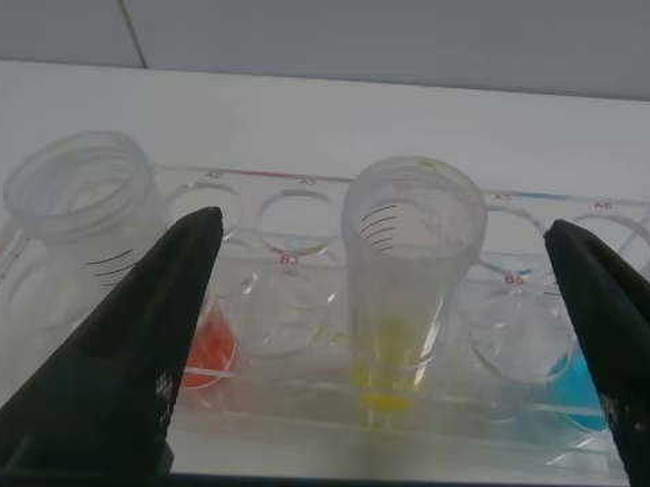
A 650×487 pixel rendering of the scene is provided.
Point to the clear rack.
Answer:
(52, 318)

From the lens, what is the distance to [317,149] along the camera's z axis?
0.960 feet

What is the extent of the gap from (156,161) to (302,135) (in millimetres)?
99

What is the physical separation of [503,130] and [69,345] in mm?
292

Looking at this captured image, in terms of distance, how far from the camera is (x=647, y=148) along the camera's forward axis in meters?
0.28

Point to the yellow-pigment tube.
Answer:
(410,257)

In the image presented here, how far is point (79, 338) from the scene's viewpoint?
79mm

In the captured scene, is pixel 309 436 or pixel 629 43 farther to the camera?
pixel 629 43

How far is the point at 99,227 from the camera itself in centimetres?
9.7

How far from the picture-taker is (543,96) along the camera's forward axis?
1.047 feet

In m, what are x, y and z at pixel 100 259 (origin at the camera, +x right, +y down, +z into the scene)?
(-0.050, 0.004, 0.101)

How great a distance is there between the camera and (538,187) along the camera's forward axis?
0.26 metres

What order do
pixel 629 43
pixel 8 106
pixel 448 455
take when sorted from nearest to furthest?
pixel 448 455 → pixel 629 43 → pixel 8 106

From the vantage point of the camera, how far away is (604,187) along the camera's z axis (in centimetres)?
26.0

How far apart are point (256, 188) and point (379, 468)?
11.9 centimetres

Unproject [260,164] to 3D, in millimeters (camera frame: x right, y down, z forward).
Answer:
(-41, -51, 289)

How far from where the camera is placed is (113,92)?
34.2cm

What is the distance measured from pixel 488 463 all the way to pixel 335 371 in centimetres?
7.1

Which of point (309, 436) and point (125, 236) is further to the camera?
point (309, 436)
